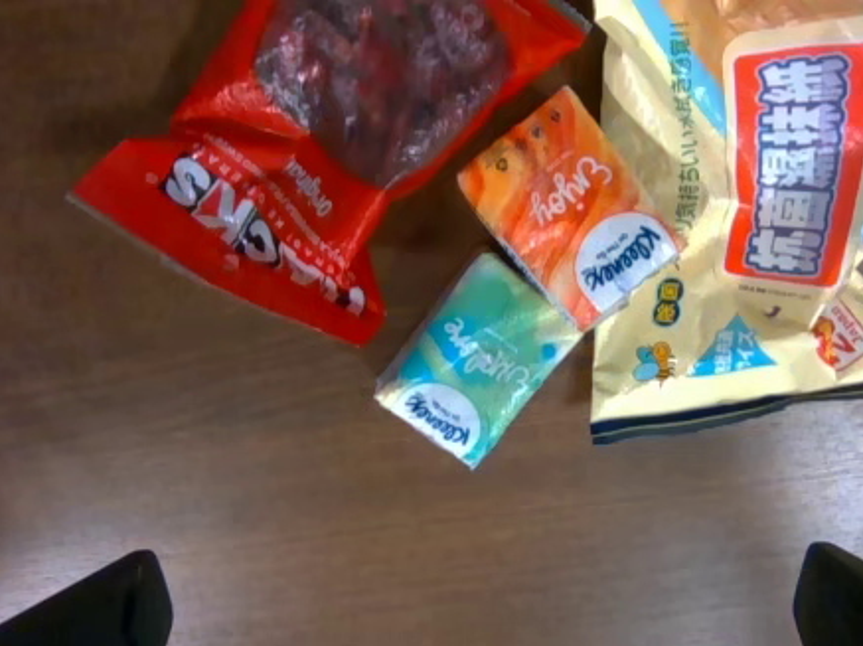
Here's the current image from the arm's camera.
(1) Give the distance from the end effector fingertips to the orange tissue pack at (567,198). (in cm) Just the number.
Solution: 16.0
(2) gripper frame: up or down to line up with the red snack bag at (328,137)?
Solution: up
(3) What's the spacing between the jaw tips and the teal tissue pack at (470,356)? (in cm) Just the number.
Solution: 15.7
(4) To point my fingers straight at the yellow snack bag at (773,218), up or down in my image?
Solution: up
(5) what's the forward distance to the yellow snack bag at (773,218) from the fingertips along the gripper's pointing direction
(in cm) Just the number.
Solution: 17.0
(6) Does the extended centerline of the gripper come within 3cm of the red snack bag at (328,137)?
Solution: no
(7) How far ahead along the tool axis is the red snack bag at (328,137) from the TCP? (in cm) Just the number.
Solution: 16.4
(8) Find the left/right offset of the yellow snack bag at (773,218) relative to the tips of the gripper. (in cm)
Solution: 10.9 right
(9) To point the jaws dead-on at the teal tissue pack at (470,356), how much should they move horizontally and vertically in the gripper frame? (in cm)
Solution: 0.6 left; 3.7 down
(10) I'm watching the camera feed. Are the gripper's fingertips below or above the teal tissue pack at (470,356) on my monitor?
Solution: below
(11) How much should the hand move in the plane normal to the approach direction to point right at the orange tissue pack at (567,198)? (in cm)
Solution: 2.9 right; 2.3 up
